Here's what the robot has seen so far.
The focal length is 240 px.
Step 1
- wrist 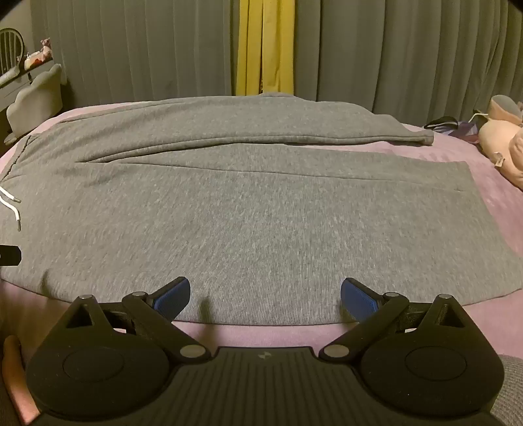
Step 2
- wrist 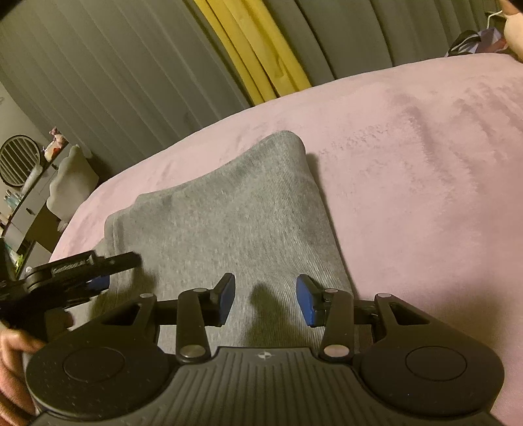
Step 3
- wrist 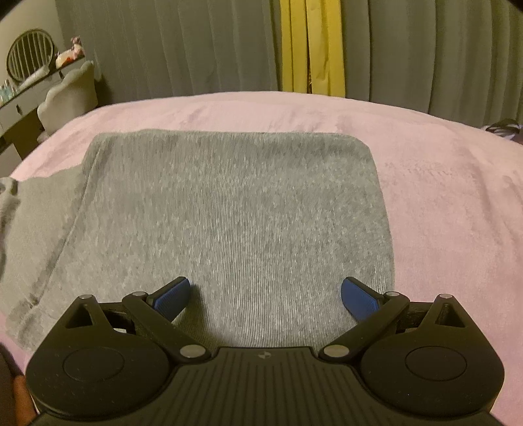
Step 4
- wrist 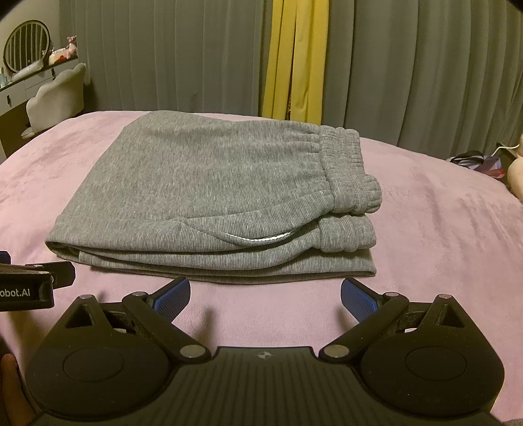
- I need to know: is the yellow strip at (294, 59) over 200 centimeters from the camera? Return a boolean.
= False
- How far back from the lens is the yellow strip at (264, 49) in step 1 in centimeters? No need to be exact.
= 96
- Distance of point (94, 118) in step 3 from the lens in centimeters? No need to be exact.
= 56
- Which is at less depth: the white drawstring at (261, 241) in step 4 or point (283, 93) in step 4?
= white drawstring at (261, 241) in step 4
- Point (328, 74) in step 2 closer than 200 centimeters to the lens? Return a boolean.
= True
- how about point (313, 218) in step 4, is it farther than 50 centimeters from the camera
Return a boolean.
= False
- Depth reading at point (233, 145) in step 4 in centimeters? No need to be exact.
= 29
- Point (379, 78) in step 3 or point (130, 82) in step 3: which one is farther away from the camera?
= point (130, 82) in step 3
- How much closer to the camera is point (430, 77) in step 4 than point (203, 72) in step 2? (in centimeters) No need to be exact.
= 23
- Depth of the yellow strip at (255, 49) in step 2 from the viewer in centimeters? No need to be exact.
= 80
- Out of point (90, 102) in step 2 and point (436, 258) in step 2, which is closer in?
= point (436, 258) in step 2
